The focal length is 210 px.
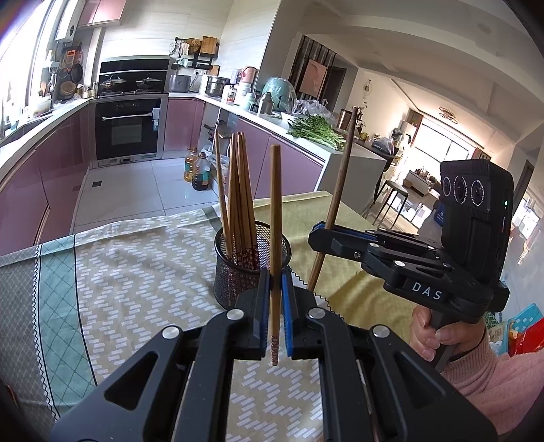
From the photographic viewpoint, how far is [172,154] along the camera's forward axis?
2.148 meters

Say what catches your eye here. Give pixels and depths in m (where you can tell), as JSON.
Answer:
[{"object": "tablecloth", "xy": [136, 272], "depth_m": 0.250}, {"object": "mesh cup", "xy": [231, 283]}]

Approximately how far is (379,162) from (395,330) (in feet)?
3.437

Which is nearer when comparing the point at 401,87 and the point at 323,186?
the point at 323,186

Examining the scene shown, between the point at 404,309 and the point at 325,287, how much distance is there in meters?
0.174

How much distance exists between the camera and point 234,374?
186mm

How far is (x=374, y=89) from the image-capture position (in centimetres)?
399.9

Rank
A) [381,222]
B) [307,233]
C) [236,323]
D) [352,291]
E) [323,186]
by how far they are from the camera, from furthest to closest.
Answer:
1. [381,222]
2. [323,186]
3. [307,233]
4. [352,291]
5. [236,323]

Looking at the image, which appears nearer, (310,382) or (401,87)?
(310,382)

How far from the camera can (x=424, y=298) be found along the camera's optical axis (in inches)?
3.73

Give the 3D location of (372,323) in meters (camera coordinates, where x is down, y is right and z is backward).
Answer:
(0.168, 0.158, -0.283)

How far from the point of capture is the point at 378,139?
86.39 inches

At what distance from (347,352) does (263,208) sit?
1.350 feet

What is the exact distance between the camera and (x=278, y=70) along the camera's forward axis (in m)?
1.575

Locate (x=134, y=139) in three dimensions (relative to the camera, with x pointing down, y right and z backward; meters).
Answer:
(-0.859, -1.493, -1.761)

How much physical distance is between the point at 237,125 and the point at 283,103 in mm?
501

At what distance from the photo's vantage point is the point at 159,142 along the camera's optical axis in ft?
6.469

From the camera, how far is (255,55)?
1.477m
